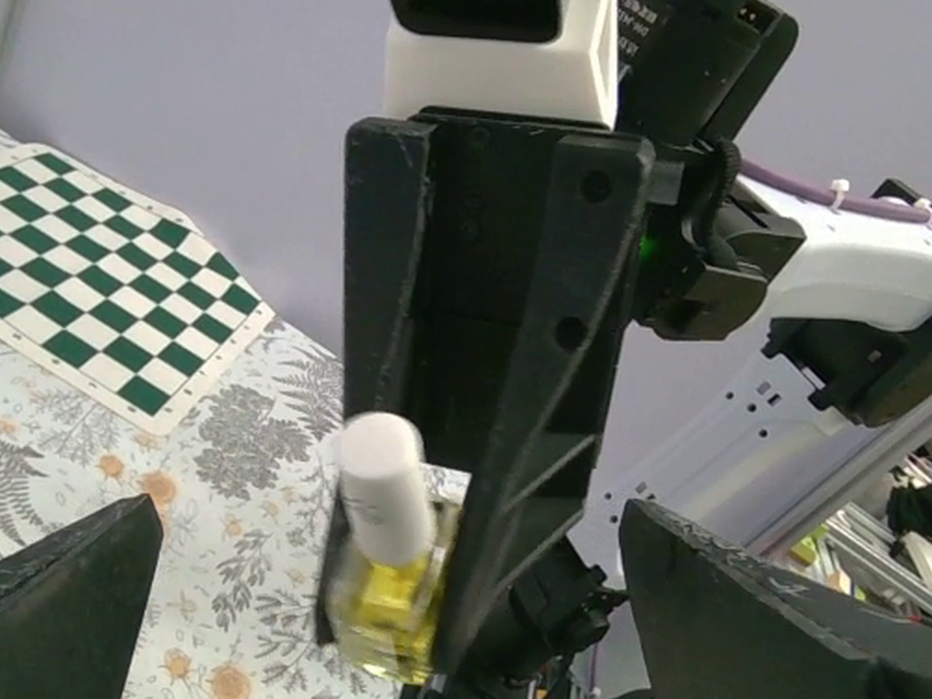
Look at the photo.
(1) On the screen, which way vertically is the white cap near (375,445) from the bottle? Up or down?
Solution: up
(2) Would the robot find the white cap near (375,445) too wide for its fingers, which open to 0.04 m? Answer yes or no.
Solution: no
